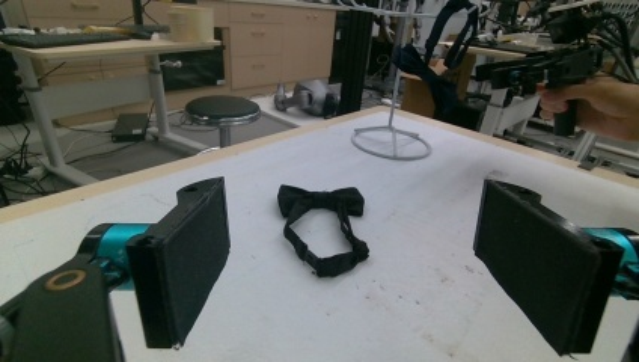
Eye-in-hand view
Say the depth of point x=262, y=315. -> 0.242 m
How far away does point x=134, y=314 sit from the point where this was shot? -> 0.235 m
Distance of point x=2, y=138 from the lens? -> 1.881 m
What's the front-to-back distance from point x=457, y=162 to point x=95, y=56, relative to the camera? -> 0.651 m
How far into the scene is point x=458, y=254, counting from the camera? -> 0.322 m
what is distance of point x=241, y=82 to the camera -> 2.971 m
